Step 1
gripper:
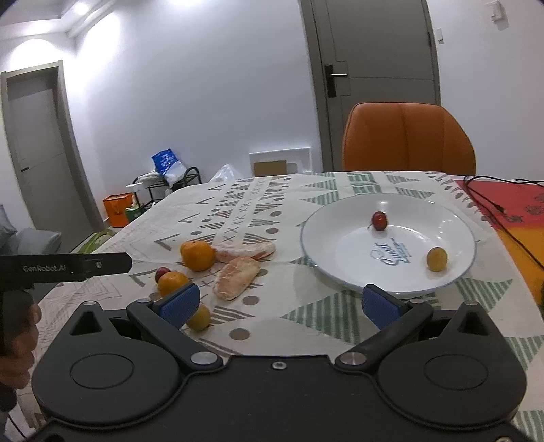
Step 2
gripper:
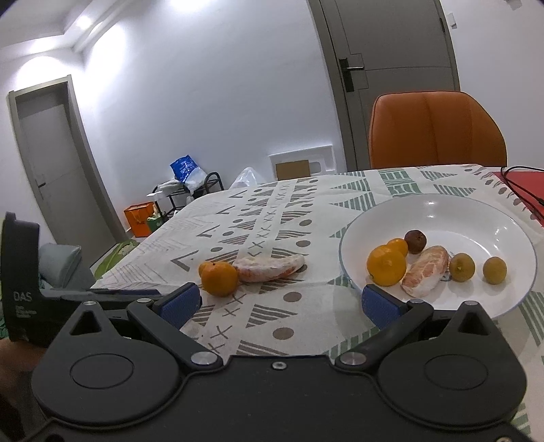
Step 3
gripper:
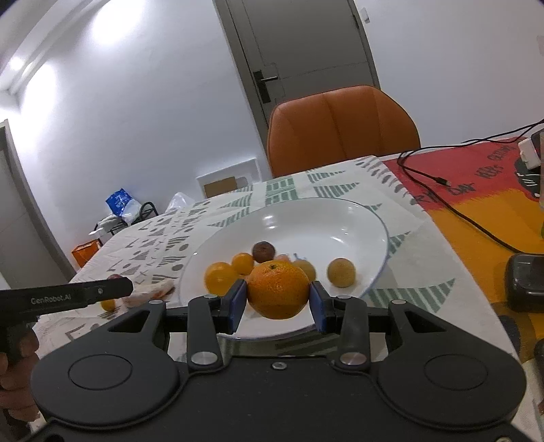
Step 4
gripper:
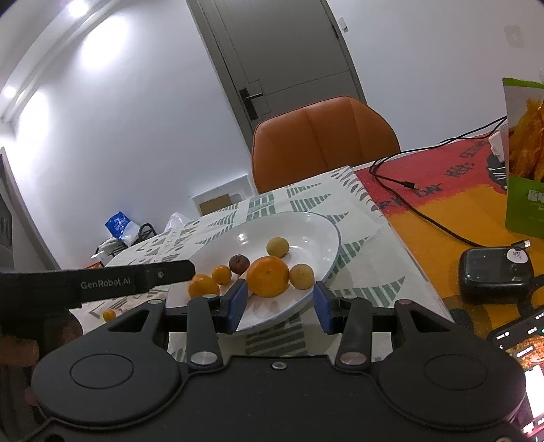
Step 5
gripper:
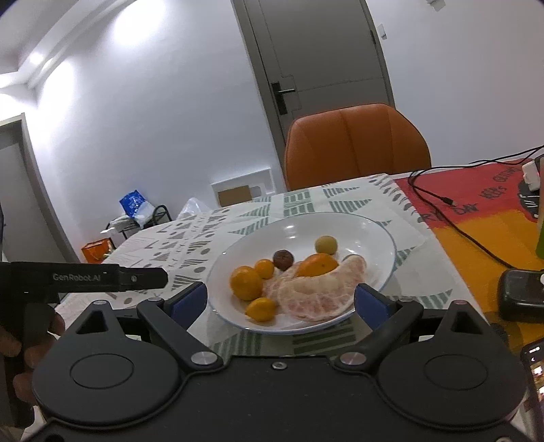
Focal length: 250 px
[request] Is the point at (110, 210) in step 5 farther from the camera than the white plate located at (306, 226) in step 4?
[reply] yep
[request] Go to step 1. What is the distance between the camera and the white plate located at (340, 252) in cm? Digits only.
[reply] 30.1
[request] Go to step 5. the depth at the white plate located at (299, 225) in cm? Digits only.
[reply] 34.9
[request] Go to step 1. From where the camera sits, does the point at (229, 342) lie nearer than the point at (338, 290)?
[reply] yep
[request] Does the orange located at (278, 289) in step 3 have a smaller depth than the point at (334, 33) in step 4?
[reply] yep
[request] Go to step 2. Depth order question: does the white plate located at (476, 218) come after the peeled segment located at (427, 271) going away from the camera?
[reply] yep
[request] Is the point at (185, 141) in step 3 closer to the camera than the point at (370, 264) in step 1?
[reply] nope
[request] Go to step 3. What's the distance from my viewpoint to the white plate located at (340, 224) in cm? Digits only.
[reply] 27.5
